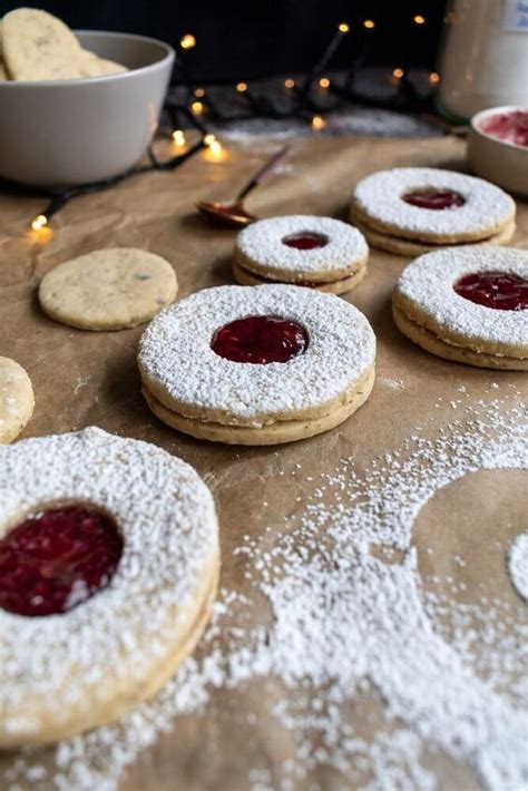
Compare the powdered sugar dusted cookie near x=256, y=363 with the plain shortbread cookie near x=108, y=289 and say which is bigger.
The powdered sugar dusted cookie

Please estimate how far the raspberry jam filling near x=260, y=340 lies from the powdered sugar dusted cookie near x=256, y=363.
0.010m

How long is the raspberry jam filling near x=260, y=340 in reality?
0.031m

